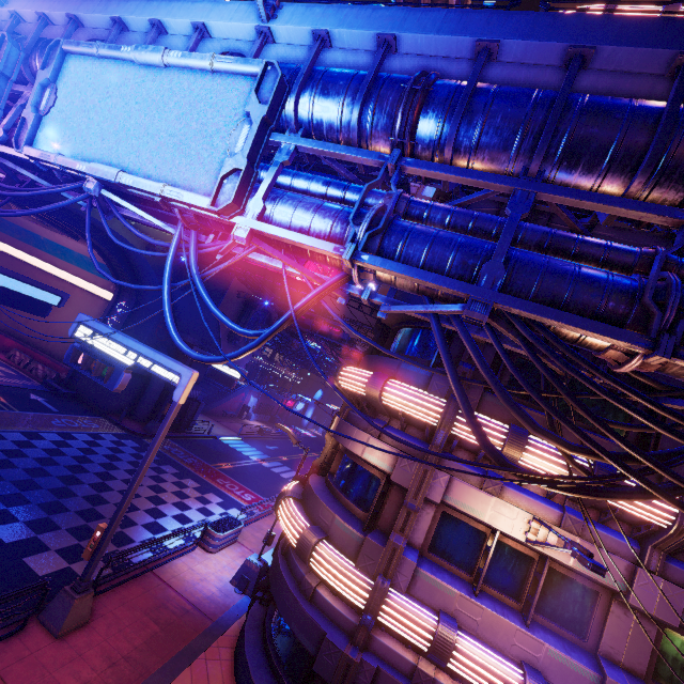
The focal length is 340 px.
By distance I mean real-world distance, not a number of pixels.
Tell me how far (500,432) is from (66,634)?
1210 centimetres

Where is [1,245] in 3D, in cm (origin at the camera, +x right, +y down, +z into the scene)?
(-3151, -895, 3166)

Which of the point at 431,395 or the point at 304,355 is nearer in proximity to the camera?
the point at 431,395

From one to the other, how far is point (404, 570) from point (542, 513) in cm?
364

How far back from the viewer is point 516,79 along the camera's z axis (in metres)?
6.55

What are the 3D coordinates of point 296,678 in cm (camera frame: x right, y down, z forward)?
(-121, 893, 909)

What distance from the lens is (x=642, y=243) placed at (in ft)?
30.2

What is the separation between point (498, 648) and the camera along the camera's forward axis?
765 cm

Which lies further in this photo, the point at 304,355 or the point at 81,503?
the point at 304,355

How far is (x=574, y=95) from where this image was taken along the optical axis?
19.0 ft

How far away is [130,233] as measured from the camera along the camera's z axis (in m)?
23.0

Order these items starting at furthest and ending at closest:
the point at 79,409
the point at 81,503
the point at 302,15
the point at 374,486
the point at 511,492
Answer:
the point at 79,409
the point at 81,503
the point at 374,486
the point at 511,492
the point at 302,15

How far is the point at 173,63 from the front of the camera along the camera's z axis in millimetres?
7445

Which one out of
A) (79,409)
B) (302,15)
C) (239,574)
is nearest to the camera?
(302,15)

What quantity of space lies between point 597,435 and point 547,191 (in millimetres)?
6134

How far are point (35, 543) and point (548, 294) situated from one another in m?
16.5

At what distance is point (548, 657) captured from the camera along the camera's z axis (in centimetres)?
741

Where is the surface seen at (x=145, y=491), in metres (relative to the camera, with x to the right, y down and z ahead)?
(-10.19, 7.74, 17.77)

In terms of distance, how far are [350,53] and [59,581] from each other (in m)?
16.4

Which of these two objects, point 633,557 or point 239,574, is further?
point 239,574

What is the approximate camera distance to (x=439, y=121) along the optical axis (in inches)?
252

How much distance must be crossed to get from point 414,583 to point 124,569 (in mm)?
9194

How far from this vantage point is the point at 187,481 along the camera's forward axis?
21109 millimetres
